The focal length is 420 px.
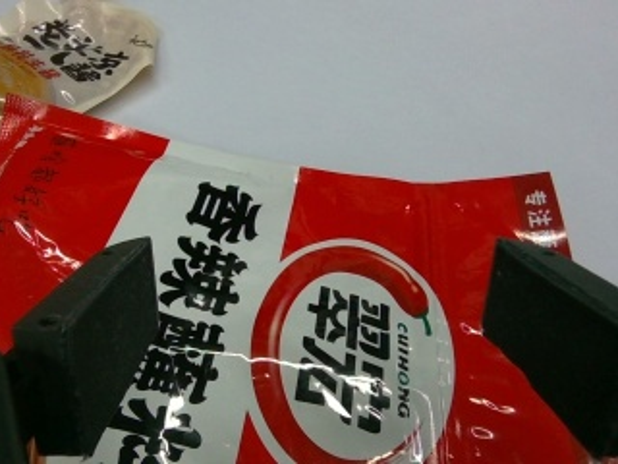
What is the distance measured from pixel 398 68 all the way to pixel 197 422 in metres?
0.210

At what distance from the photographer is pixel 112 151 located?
15.9cm

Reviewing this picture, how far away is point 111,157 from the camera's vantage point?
15.5cm

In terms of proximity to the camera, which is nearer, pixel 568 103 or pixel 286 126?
pixel 286 126

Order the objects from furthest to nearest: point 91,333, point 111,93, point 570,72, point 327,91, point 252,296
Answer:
point 570,72 > point 327,91 > point 111,93 > point 252,296 > point 91,333

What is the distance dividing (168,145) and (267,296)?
0.082 m

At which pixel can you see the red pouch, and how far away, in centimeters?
(311,290), 14.6 centimeters

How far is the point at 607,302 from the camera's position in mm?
71

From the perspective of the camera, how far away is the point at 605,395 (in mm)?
69

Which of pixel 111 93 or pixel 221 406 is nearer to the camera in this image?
pixel 221 406

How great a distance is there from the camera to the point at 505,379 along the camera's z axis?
0.424 feet

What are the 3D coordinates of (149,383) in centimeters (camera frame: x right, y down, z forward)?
(-4.6, 4.4, 11.9)

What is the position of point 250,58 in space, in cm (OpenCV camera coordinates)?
(-3.3, -9.7, 23.2)

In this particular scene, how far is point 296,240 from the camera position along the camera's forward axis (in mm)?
161

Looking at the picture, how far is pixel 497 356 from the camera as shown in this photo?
134 mm

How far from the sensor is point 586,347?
72 mm

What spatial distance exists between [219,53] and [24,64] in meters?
0.097

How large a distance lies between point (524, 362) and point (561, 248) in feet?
0.270
